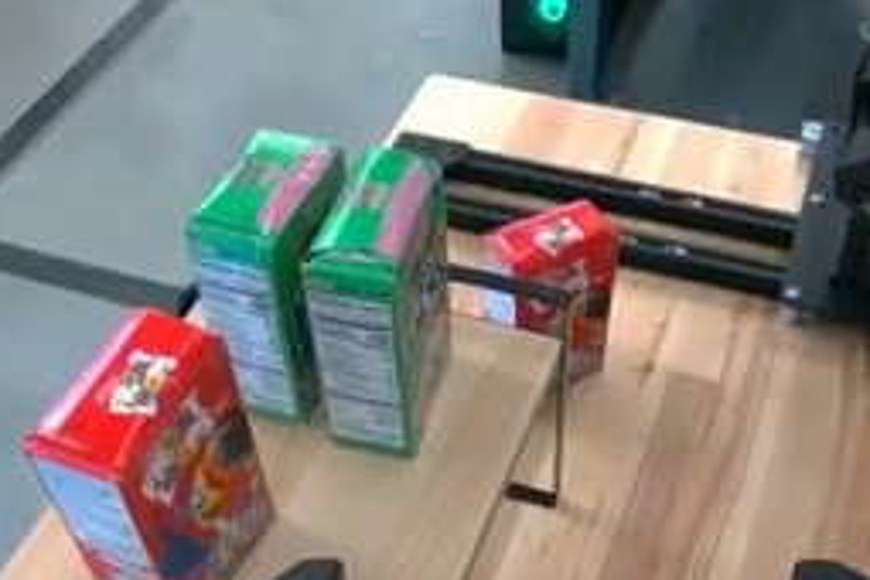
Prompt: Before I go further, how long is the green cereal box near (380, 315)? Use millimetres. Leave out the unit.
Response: 136

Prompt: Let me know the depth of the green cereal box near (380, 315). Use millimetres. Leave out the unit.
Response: 453

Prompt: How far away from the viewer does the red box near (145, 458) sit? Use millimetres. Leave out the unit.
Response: 393

